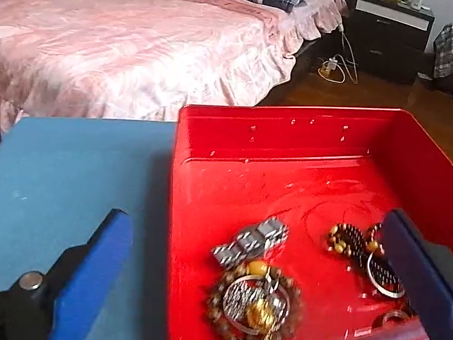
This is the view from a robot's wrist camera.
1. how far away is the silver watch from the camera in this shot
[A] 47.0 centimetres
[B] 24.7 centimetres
B
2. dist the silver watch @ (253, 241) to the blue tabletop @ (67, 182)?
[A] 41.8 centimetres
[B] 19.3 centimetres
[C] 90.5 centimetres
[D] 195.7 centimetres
B
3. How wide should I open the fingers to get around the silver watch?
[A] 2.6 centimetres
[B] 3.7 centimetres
A
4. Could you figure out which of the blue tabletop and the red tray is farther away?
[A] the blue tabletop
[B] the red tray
B
